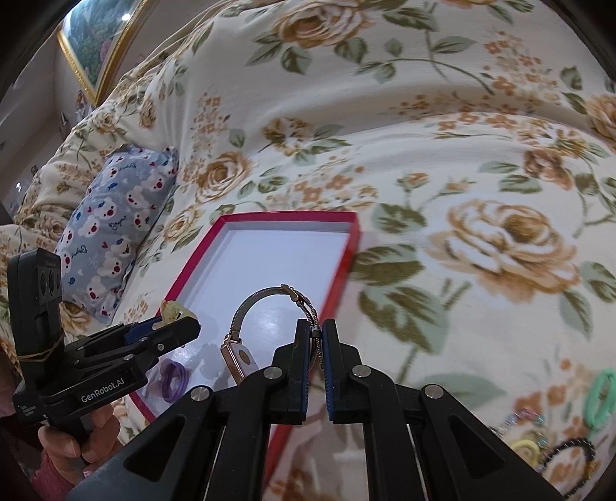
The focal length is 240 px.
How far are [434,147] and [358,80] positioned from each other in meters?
0.173

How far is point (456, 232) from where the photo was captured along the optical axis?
0.639 feet

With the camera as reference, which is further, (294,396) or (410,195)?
(410,195)

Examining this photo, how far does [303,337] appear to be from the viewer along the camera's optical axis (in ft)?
0.337

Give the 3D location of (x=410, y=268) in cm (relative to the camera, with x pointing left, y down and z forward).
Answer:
(-8.9, 0.3, 20.3)

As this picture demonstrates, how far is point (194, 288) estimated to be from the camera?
300 millimetres

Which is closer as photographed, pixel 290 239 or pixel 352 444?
pixel 352 444

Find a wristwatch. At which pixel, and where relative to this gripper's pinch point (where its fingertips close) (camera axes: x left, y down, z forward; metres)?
[269, 327], offset (0.043, 0.025, 0.094)

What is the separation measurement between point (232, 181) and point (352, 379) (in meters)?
0.490

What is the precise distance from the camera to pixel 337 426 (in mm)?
145

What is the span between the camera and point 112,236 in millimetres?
461

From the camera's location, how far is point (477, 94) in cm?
22.7

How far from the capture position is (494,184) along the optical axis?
0.199 metres

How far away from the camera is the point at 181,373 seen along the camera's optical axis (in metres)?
0.213

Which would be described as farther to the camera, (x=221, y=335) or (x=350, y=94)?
(x=350, y=94)

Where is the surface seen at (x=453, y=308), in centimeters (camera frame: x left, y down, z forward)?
(-11.2, 3.4, 16.2)

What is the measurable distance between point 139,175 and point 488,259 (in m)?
0.795

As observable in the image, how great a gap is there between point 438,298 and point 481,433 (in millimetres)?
143
